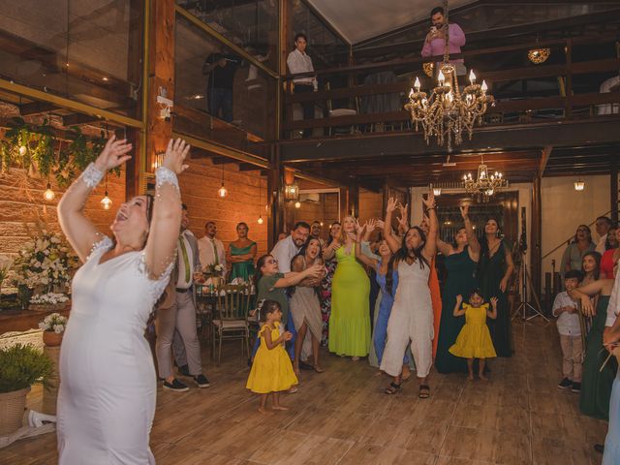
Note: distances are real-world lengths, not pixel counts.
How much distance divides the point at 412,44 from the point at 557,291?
6.34 meters

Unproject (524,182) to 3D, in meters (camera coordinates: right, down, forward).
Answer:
(5.07, -1.18, 11.80)

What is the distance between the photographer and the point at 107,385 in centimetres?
175

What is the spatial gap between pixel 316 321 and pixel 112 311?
383 centimetres

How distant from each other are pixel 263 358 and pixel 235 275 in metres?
3.95

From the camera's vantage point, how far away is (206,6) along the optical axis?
289 inches

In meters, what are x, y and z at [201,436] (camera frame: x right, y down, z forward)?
(-0.82, 1.54, 3.78)

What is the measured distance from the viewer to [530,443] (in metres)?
3.73

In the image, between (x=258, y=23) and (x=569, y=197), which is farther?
(x=569, y=197)

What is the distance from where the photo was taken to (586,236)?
7.71m

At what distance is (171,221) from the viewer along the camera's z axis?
1.75 m

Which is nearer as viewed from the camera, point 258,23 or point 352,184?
point 258,23

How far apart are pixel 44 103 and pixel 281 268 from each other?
3019 millimetres

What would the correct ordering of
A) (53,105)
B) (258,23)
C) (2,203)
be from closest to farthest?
(53,105) → (2,203) → (258,23)

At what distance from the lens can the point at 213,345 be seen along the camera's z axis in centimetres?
605

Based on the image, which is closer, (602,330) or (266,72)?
(602,330)

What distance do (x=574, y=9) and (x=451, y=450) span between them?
10.1 metres

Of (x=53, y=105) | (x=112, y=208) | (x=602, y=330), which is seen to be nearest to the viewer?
(x=602, y=330)

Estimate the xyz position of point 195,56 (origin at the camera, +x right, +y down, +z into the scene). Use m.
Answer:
(-1.62, -2.48, 7.04)

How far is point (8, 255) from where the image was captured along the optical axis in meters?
6.09

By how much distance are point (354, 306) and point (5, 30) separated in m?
4.56

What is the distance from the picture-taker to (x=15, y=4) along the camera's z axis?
15.8 feet

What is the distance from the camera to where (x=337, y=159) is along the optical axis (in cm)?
808
